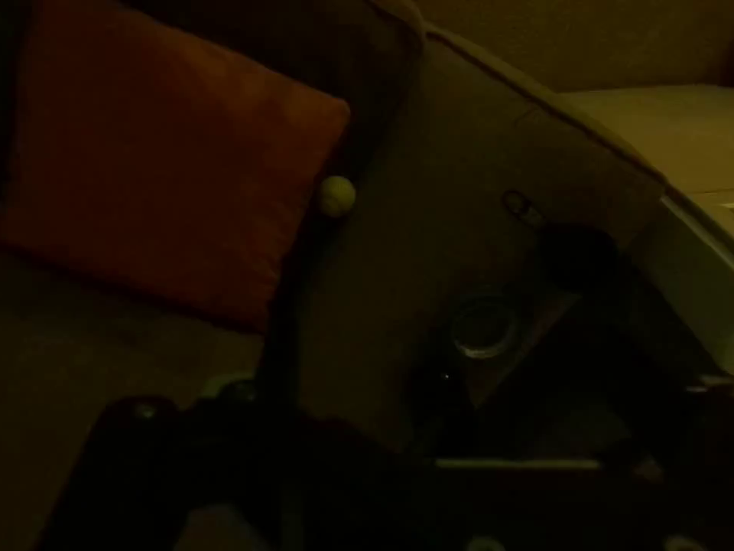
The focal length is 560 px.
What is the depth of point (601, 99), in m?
0.954
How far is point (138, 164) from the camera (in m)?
0.716
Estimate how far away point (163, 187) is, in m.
0.730
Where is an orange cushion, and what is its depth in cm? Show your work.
Pixel: (176, 142)
Edge pixels: (108, 281), (200, 39)
Span in the image = sqrt((200 - 108)^2 + (281 - 39)^2) = 259 px
Physical span: about 34.9 cm
Distance from the camera = focal length * physical span / span in the image = 560 * 34.9 / 259 = 75.5 cm
